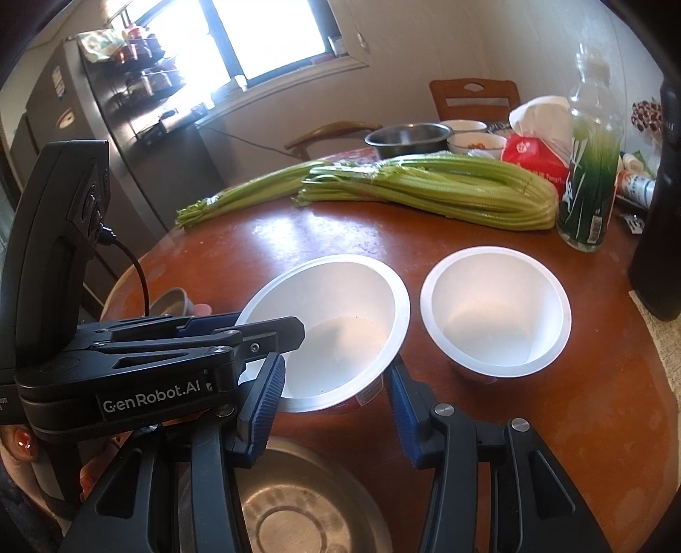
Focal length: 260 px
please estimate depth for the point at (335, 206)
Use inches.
~15.9 in.

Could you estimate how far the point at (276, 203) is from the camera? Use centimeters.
~48.0 cm.

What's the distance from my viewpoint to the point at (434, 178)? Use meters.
~0.289 m.

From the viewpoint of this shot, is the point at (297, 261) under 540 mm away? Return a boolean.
True

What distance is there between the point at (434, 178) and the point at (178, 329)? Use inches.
~12.3 in.

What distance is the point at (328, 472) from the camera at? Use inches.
~4.6 in.

